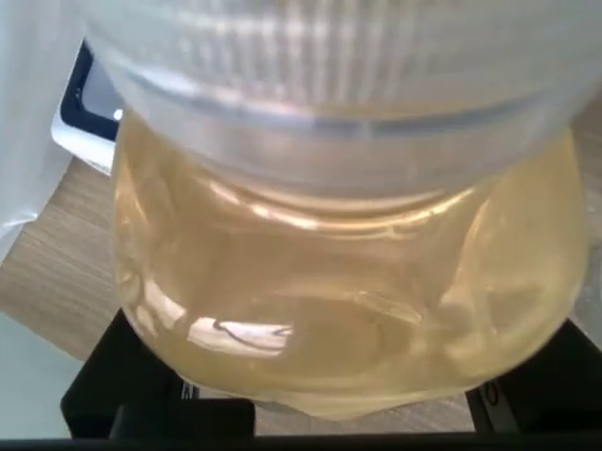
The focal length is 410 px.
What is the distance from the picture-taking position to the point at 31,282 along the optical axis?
0.295m

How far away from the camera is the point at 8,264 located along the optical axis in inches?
11.85

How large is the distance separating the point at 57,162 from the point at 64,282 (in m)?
0.087

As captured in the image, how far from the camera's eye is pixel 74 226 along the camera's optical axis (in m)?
0.295

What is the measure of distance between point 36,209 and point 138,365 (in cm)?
26.9

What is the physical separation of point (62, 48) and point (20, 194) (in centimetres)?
10.1

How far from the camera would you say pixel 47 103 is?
10.16 inches

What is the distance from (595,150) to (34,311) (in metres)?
0.379

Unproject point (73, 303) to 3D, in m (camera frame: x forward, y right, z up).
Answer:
(0.281, -0.162, -0.056)

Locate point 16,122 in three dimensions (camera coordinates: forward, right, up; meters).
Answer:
(0.239, -0.173, 0.063)

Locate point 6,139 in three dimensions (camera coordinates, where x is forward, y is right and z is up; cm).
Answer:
(23.5, -17.7, 5.2)

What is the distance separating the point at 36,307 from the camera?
28.9 centimetres

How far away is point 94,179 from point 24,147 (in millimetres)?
55

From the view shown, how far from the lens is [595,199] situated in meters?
0.229

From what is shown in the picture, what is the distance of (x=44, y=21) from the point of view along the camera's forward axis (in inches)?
9.47

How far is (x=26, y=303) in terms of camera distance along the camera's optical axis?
0.292 meters

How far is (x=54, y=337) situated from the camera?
0.915 feet
